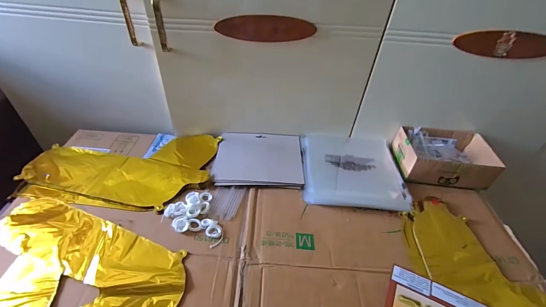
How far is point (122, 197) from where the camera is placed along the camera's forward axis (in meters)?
0.549

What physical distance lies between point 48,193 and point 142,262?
28.7 centimetres

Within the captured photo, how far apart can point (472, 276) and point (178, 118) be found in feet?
2.283

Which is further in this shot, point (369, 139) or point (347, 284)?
point (369, 139)

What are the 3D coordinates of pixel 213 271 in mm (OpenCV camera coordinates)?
(-101, 197, 451)

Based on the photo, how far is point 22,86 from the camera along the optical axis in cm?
76.1

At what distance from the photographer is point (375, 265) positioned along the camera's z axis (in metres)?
0.483

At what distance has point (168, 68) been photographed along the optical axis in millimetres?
624

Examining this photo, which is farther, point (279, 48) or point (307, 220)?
point (279, 48)

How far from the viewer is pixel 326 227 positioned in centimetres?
53.4

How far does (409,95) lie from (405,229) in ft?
1.232

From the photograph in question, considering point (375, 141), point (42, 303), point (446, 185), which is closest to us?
point (42, 303)

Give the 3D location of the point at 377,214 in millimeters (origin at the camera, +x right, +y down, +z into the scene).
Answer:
(212, 125, 574)

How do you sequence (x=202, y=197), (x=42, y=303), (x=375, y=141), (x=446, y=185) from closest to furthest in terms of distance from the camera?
(x=42, y=303), (x=202, y=197), (x=446, y=185), (x=375, y=141)

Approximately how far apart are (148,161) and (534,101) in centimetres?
91.6

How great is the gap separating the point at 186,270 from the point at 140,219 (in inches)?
5.98

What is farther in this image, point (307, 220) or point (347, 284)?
point (307, 220)

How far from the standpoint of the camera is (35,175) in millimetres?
589

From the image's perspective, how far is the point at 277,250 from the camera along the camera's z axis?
0.490m

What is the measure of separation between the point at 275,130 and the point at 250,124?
75 millimetres

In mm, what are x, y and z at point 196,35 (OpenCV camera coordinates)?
(-171, -261, 611)

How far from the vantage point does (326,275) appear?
46.7 centimetres

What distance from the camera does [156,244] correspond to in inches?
18.76
